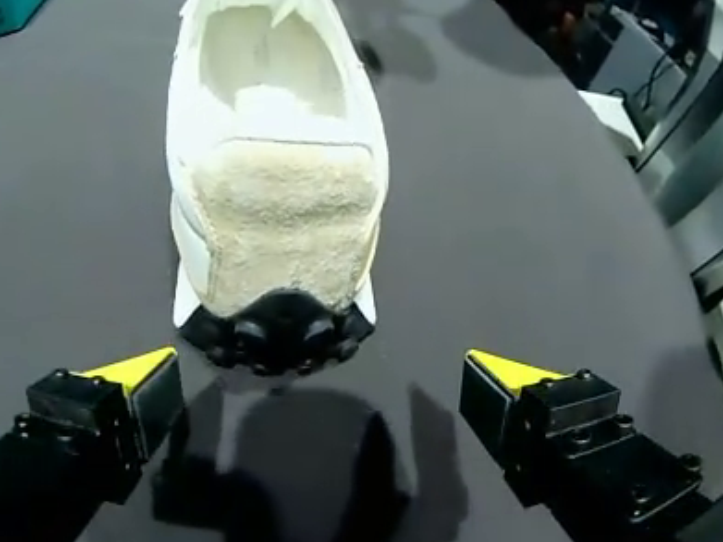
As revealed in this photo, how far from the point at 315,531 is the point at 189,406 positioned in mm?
78

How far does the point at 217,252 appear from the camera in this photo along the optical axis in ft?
0.352

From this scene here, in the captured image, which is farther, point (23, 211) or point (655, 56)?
point (655, 56)

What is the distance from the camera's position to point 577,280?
23.1 cm

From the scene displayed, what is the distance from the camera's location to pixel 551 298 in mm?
220

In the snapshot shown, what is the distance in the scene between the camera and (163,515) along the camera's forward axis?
0.130m

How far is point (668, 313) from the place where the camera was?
0.780 ft

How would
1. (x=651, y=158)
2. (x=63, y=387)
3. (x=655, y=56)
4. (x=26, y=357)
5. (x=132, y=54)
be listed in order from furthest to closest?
(x=655, y=56)
(x=651, y=158)
(x=132, y=54)
(x=26, y=357)
(x=63, y=387)

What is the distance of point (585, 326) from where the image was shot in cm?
21.6

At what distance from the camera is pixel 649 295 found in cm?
24.1

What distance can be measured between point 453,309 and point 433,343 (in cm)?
2.3

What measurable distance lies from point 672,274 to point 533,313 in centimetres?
17.2

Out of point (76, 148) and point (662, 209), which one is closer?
point (76, 148)

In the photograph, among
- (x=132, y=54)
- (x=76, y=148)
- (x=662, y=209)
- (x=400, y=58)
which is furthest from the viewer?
(x=662, y=209)

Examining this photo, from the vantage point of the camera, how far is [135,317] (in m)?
0.165

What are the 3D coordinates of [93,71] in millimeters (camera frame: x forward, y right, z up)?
(228, -215, 152)

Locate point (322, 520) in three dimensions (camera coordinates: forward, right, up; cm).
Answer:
(14.5, -1.5, -11.0)

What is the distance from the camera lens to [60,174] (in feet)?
0.607

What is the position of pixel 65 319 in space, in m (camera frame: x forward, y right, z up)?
(0.154, -0.146, -0.030)

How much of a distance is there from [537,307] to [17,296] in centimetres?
29.3

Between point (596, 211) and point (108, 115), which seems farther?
point (596, 211)

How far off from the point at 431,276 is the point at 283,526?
14.6 centimetres

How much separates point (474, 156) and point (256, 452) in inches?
9.03
